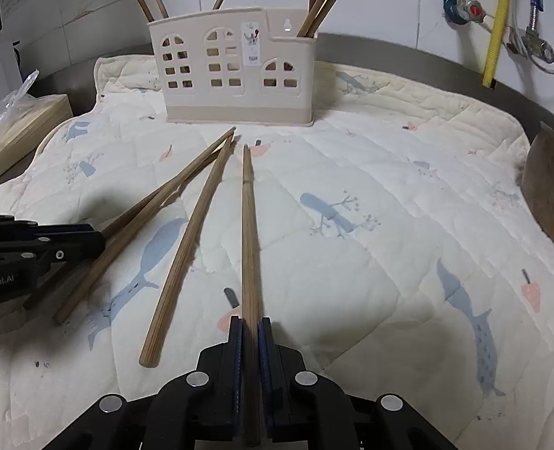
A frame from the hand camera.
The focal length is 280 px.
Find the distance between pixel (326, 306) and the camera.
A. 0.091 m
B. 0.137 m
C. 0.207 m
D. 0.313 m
B
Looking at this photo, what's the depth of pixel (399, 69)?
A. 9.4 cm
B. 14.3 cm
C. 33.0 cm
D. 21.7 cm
C
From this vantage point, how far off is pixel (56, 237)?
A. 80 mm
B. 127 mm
B
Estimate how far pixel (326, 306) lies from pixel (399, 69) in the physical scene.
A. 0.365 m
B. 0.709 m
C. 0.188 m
A
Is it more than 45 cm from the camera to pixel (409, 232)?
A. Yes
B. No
B
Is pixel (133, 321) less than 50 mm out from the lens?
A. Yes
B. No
B
